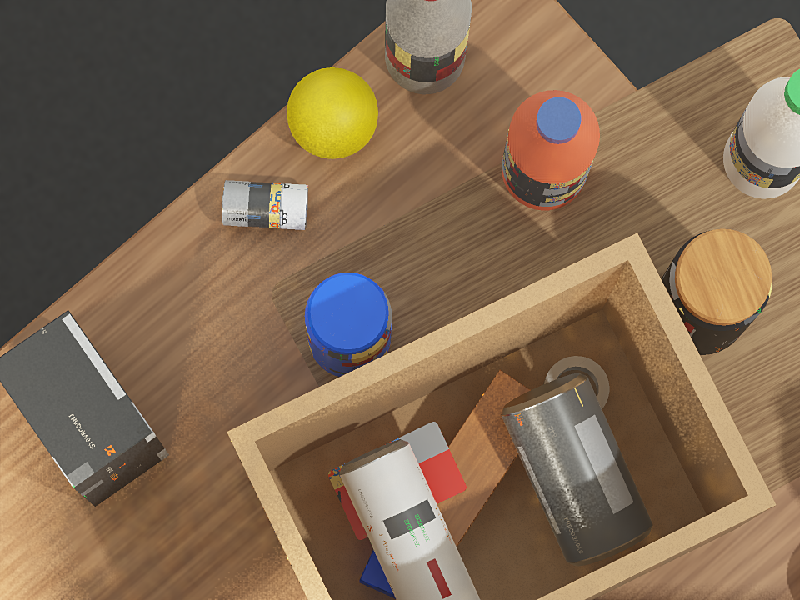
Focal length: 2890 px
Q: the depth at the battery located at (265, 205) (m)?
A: 2.10 m
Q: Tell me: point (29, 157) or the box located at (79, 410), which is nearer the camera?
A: The box located at (79, 410)
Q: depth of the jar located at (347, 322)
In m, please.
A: 1.99 m
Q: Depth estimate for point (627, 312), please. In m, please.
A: 2.01 m
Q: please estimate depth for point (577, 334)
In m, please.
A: 2.11 m
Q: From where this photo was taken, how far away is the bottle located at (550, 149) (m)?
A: 1.99 m
